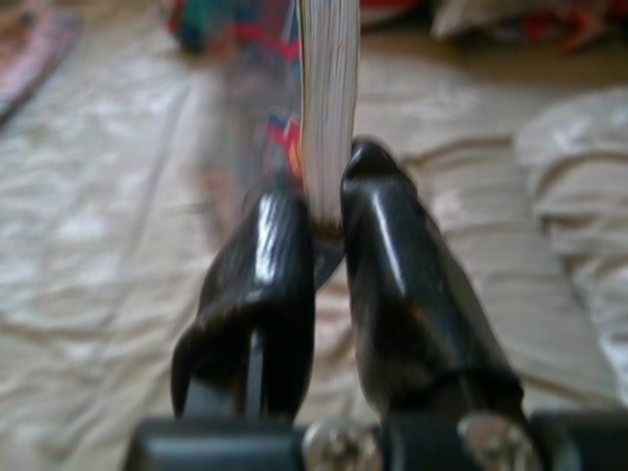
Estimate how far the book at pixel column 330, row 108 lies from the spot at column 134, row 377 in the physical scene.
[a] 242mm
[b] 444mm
[b] 444mm
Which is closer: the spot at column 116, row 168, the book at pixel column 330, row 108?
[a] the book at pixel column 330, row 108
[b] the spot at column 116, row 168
[a] the book at pixel column 330, row 108
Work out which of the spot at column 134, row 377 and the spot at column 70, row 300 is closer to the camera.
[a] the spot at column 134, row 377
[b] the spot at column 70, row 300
[a] the spot at column 134, row 377
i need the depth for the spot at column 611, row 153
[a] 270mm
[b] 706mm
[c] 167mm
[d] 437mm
[d] 437mm
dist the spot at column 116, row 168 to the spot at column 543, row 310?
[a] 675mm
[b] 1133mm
[a] 675mm
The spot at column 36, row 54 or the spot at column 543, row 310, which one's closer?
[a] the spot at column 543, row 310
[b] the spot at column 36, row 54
[a] the spot at column 543, row 310
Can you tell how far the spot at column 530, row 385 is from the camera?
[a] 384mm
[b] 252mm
[a] 384mm
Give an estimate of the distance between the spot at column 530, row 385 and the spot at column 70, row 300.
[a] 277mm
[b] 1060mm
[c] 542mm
[c] 542mm
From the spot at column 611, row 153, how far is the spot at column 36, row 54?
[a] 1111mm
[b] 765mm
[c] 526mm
[a] 1111mm
